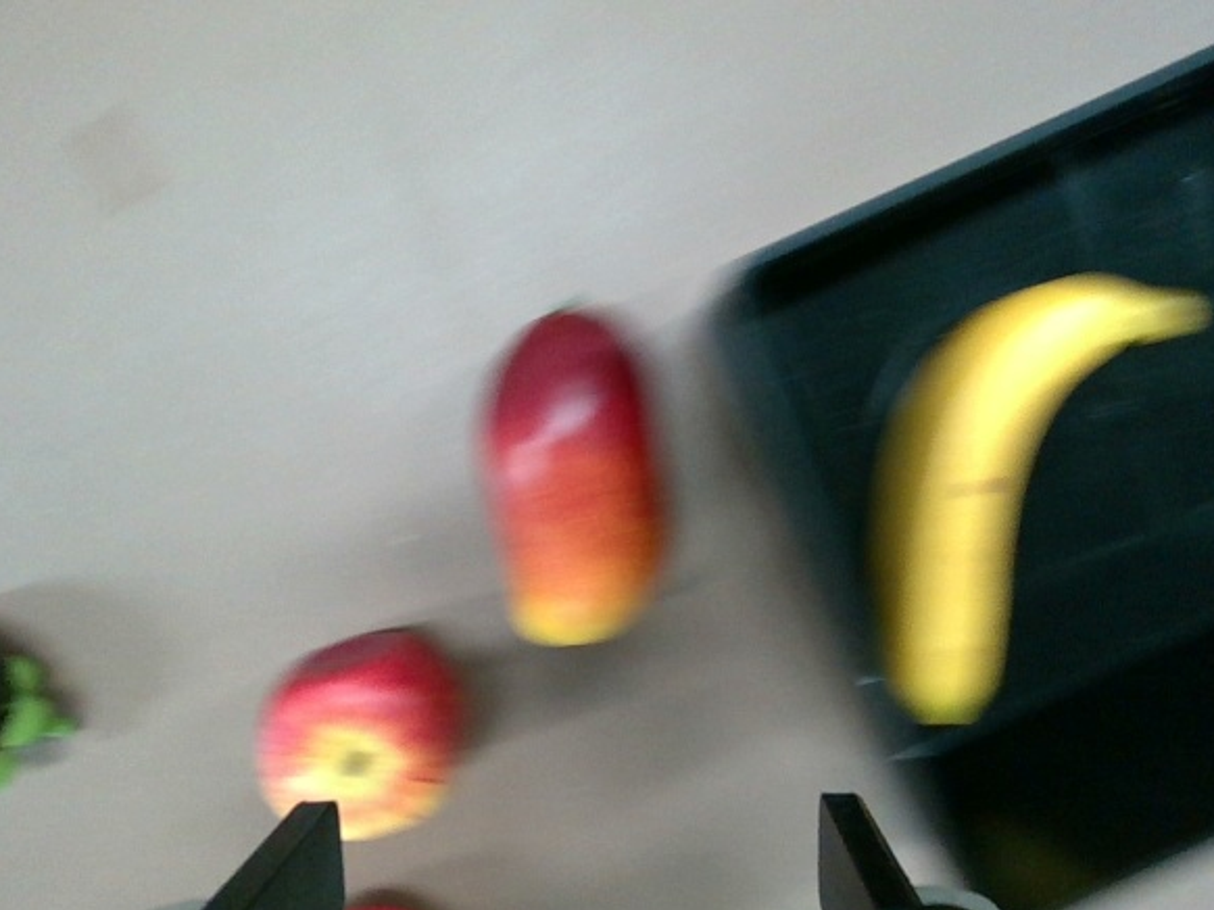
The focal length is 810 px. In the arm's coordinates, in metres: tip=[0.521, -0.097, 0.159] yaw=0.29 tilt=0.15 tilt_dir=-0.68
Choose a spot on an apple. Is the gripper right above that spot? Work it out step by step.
Apple: at (359, 731)
Going straight down, the gripper lands at: (577, 609)
Gap right in the image ≈ -0.076 m
Gap up in the image ≈ -0.036 m
Image right, in the arm's axes = (cos(yaw), sin(yaw)) = (cos(0.29), sin(0.29)) = (0.958, 0.286)
Image up, in the arm's axes = (-sin(yaw), cos(yaw)) = (-0.286, 0.958)
Move = gap right × image right + gap up × image up = -0.076 × (0.958, 0.286) + (-0.036) × (-0.286, 0.958) = (-0.063, -0.056) m
Goal = tip + move = (0.521, -0.097) + (-0.063, -0.056) = (0.458, -0.153) m
Distance to move = √((-0.063)² + (-0.056)²) = 0.084 m
Lined up (within 0.02 m)? 0.084 ≥ 0.02, so no
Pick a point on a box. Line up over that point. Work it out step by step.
Box: at (1183, 566)
Going straight down, the gripper lands at: (577, 609)
Gap right in the image ≈ 0.271 m
Gap up in the image ≈ -0.009 m, ignoring height (the point only appears above the landing spot because of the viewpoint)
Image right, in the arm's axes = (cos(yaw), sin(yaw)) = (cos(0.29), sin(0.29)) = (0.958, 0.286)
Image up, in the arm's axes = (-sin(yaw), cos(yaw)) = (-0.286, 0.958)
Move = gap right × image right + gap up × image up = 0.271 × (0.958, 0.286) + (-0.009) × (-0.286, 0.958) = (0.262, 0.069) m
Goal = tip + move = (0.521, -0.097) + (0.262, 0.069) = (0.783, -0.028) m
Distance to move = √(0.262² + 0.069²) = 0.271 m
Lined up before moving (within 0.02 m)? 0.271 ≥ 0.02, so no
